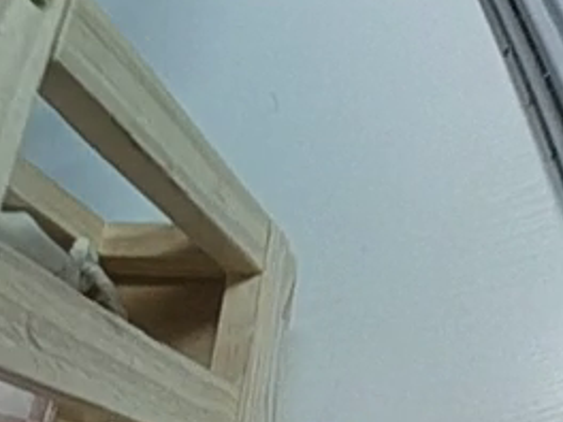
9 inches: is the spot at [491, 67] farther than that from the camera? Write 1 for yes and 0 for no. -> 1
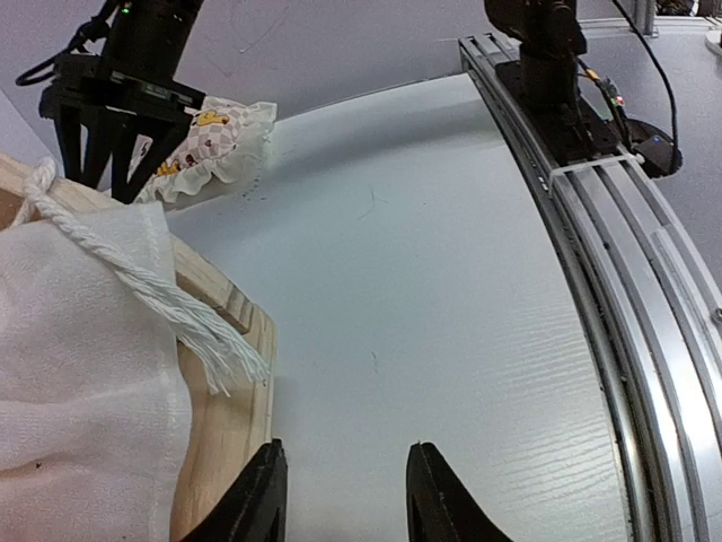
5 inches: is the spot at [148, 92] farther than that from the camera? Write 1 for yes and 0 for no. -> 1
